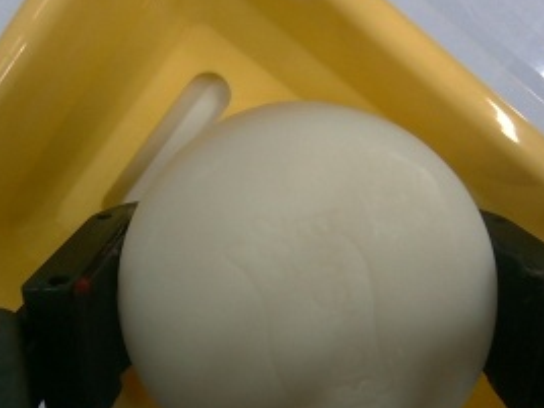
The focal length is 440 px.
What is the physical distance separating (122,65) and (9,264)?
48mm

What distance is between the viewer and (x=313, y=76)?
0.313 feet

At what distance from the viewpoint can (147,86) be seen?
0.10 meters

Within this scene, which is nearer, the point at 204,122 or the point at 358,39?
the point at 358,39

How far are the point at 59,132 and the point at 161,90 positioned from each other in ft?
0.08

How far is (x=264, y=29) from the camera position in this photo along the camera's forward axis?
0.09 m

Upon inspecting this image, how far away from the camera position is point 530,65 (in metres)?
0.11

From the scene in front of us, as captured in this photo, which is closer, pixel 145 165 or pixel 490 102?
pixel 490 102

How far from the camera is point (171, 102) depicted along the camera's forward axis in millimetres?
99

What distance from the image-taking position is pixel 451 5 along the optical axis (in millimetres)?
112

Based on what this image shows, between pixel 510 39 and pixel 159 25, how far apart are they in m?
0.09

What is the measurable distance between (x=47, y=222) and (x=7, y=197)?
0.039ft

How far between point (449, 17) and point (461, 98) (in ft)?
0.14

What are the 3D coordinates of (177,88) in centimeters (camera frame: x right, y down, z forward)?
(-2.1, -2.6, 9.9)

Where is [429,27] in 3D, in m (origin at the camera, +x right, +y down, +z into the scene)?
(0.039, -0.044, 0.112)

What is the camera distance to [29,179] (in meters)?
0.09

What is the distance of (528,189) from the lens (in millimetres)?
87

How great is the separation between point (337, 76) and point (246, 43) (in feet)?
0.07

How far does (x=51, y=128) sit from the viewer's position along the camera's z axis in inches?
3.42

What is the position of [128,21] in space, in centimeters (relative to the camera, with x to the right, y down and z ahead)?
(-2.8, -3.6, 8.7)

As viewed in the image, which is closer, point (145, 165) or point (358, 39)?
point (358, 39)
